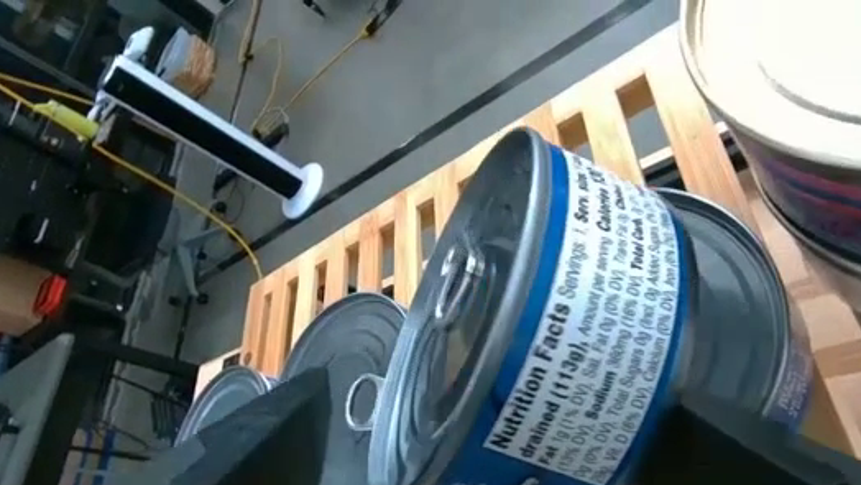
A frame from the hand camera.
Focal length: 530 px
Q: To reach the blue-label tin @ <585, 355>, how far do I go left or right, up or down, forward or back, in cm? A rough figure will do.
A: 1 centimetre to the right / 2 centimetres up / 2 centimetres back
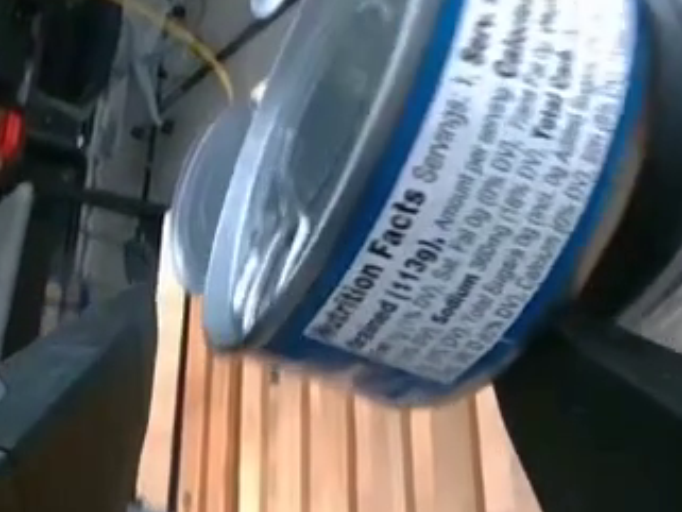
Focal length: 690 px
Q: To reach the blue-labelled tin @ <423, 128>, how far do I go left or right, up or down, forward or back?
A: 1 centimetre to the right / 3 centimetres down / 2 centimetres back
B: 1 centimetre to the right / 3 centimetres up / 2 centimetres back
A: B
